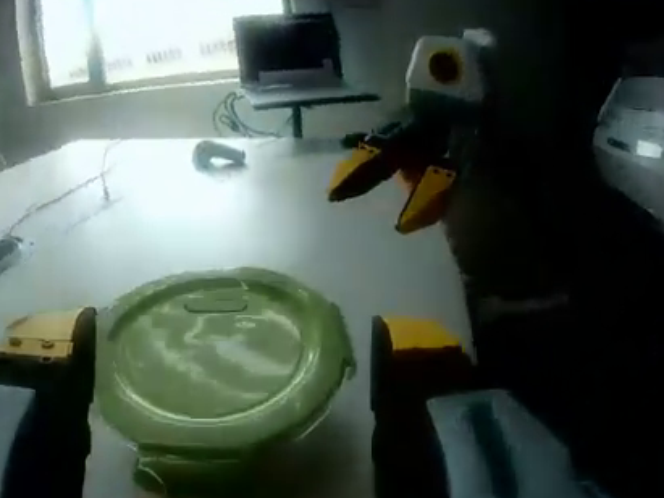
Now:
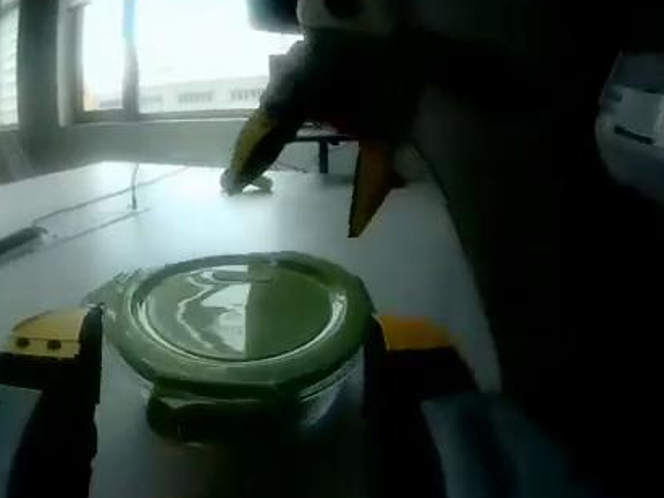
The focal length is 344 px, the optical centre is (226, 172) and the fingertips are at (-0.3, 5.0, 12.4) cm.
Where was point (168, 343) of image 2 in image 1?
[149, 403]
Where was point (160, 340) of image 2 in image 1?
[140, 400]
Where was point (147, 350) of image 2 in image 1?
[128, 410]
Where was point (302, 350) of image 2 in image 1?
[279, 398]
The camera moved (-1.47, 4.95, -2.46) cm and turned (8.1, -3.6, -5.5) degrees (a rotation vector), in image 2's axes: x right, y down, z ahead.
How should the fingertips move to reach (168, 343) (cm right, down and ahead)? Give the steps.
Match in image 1: (149, 403)
Lens distortion: too large to triangulate
Estimated depth: about 16.0 cm
Right of the camera: about -3.0 cm
Down from the camera: about 8.8 cm
Offset = (right, down, depth) - fingertips = (-3.0, 8.8, 16.0) - (-0.3, 5.0, 12.4) = (-2.7, 3.8, 3.6) cm
Would the fingertips close on that exact spot? no
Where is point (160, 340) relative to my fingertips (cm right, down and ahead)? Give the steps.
Match in image 1: (140, 400)
Lens distortion: too large to triangulate
Estimated depth: about 16.1 cm
Right of the camera: about -3.4 cm
Down from the camera: about 8.7 cm
Offset = (right, down, depth) - fingertips = (-3.4, 8.7, 16.1) - (-0.3, 5.0, 12.4) = (-3.1, 3.7, 3.7) cm
Would the fingertips close on that exact spot? no
